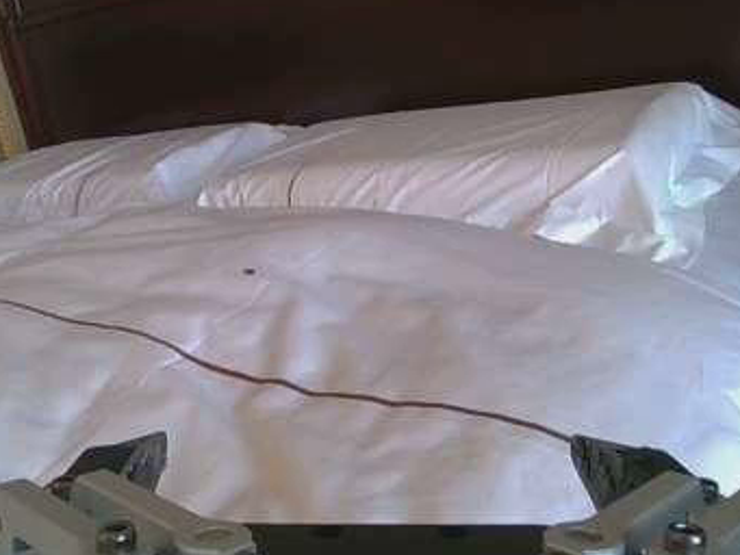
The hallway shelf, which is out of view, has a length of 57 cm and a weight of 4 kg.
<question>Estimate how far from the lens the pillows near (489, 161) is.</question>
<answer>101.5 cm</answer>
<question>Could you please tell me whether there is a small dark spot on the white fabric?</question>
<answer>Yes, there is.</answer>
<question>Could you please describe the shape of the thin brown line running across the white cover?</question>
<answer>It is a long, gently wavy line that slopes down to the right.</answer>
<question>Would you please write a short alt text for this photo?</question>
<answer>Two gripper fingers in front of a bed with white bedding and a dark headboard.</answer>
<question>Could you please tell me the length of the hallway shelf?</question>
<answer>57 cm</answer>
